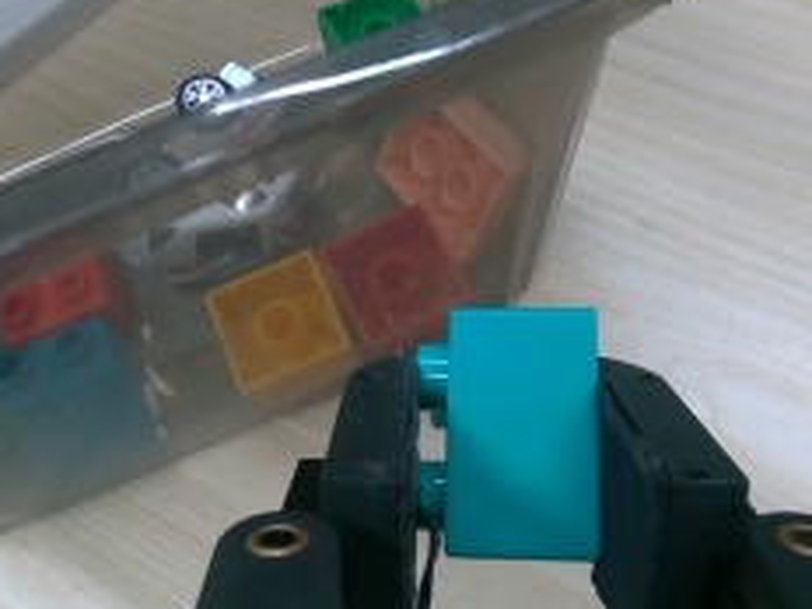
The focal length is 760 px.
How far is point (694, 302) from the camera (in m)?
0.227
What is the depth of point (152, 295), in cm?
13.6
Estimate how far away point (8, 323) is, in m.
0.124
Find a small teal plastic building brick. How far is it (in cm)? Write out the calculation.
Pixel: (509, 379)
Endpoints: (506, 308), (511, 557)
Apparent size = sqrt((511 - 506)^2 + (557 - 308)^2) = 249 px
Actual size ≈ 3.2 cm
Distance = focal length * actual size / apparent size = 760 * 3.2 / 249 = 9.8 cm
